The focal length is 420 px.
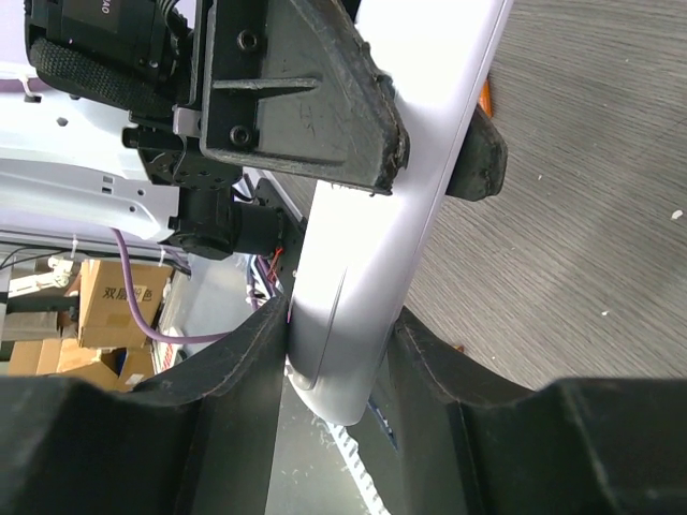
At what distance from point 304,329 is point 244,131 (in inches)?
2.61

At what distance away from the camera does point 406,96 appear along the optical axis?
0.093 meters

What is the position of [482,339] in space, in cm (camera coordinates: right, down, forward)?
(9.6, 5.8, 29.4)

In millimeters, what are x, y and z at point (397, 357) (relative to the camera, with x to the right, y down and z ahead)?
(15, 29, 123)

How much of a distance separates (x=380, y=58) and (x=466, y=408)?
0.076 meters

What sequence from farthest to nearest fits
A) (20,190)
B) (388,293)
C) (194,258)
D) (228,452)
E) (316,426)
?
(194,258)
(316,426)
(20,190)
(388,293)
(228,452)

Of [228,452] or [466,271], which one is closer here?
[228,452]

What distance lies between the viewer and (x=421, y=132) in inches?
3.75

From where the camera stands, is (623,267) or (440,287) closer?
(623,267)

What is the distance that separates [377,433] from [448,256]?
0.539 ft

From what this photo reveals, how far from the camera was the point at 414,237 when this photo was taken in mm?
108

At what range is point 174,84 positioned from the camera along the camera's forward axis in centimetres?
22.2

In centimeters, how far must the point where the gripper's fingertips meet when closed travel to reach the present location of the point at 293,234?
35.9

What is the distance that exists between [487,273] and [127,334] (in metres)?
0.890

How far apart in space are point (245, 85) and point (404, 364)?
94 millimetres

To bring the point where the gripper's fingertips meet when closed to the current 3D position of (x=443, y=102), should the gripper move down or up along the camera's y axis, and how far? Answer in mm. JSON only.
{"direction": "up", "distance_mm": 52}

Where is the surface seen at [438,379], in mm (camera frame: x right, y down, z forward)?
(18, 23, 81)

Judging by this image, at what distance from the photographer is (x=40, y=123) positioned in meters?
0.243

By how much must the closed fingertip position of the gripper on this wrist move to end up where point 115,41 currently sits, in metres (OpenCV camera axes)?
(-0.098, -0.113, 0.033)

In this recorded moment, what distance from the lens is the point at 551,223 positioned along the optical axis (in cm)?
26.4

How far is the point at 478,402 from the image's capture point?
2.40 inches

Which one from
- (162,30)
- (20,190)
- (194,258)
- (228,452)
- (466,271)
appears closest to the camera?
(228,452)

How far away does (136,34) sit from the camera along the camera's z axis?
0.185m

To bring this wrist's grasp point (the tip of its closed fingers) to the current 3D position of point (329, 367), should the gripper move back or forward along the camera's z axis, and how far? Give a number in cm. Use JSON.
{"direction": "back", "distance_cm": 2.3}

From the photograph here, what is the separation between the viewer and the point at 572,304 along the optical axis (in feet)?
0.812

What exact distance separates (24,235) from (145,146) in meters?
0.566

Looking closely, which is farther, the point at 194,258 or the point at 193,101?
the point at 194,258
